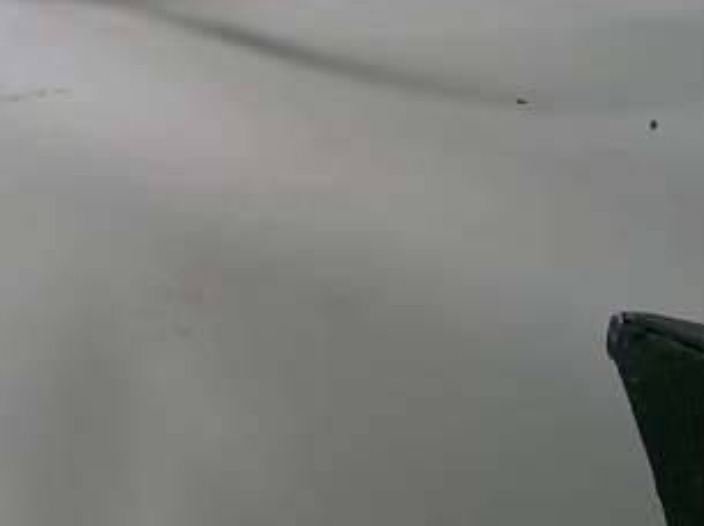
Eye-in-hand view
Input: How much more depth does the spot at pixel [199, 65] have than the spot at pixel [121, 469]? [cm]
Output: Roughly 8.2 cm.
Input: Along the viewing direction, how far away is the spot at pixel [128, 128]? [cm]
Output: About 20.6 cm from the camera.
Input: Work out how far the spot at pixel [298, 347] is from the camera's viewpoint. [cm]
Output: Around 16.0 cm.
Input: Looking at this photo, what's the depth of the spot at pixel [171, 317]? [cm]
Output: The spot at pixel [171, 317] sits about 16.5 cm away.
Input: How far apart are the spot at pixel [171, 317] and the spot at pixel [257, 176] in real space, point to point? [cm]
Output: Roughly 4.2 cm.
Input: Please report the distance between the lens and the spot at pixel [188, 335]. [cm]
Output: About 16.2 cm from the camera.
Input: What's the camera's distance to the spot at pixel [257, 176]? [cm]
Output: 19.4 cm.
